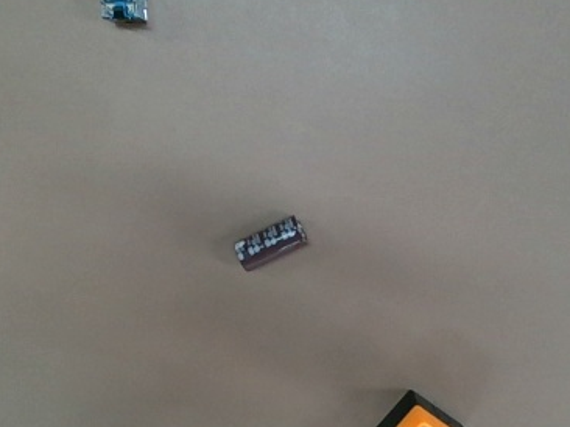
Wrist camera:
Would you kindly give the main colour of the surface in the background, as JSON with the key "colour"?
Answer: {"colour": "greyish brown"}
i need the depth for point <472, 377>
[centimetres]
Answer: About 58.4 centimeters.
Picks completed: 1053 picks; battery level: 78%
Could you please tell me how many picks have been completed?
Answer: 1053 picks
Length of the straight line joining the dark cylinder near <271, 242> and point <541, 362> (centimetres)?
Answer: About 28.8 centimeters.
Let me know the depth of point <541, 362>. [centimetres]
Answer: About 57.9 centimeters.
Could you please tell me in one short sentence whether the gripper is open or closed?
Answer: I'm afraid no gripper is visible in the photo, so I can't tell.
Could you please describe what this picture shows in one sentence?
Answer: A small dark cylinder with pale markings lies on a plain greyish-brown surface, with a blue object partly in view at the top left and an orange and black object cut off at the bottom right.
